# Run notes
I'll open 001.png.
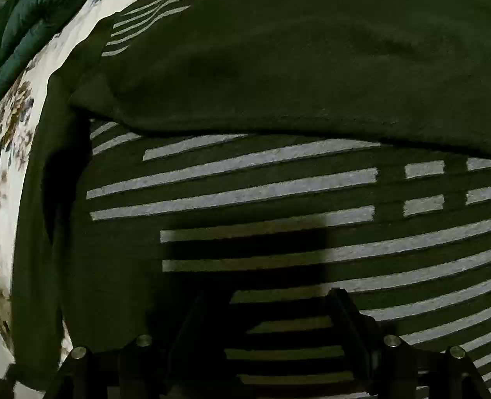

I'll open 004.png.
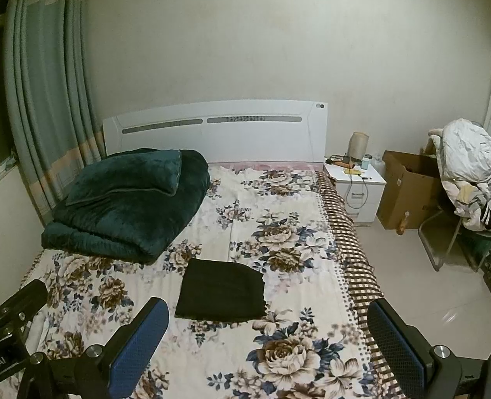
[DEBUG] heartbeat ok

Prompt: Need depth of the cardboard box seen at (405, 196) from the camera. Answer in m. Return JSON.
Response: {"answer_m": 1.633}

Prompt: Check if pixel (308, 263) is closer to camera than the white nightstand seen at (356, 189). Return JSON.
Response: {"answer": true}

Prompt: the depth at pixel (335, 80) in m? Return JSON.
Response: {"answer_m": 1.626}

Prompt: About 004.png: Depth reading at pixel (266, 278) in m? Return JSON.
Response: {"answer_m": 0.929}

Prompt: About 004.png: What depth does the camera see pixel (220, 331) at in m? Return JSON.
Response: {"answer_m": 0.731}

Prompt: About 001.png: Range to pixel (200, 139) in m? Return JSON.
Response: {"answer_m": 0.139}

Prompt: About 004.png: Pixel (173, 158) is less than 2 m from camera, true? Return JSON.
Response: {"answer": true}

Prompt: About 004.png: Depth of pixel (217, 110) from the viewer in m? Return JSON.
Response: {"answer_m": 1.785}

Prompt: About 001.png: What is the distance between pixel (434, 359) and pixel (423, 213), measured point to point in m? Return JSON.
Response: {"answer_m": 0.073}

